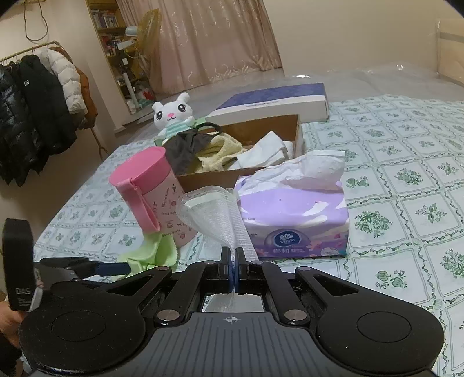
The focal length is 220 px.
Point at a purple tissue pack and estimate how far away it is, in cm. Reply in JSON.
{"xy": [287, 221], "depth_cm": 21.0}
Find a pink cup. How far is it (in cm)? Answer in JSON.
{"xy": [145, 181], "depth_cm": 25.4}
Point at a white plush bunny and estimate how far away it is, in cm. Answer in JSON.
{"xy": [176, 111], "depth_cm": 59.7}
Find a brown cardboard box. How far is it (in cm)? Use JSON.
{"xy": [248, 132], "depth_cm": 48.6}
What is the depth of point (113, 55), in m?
1.483
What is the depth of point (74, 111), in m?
0.907
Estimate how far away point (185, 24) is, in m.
1.588
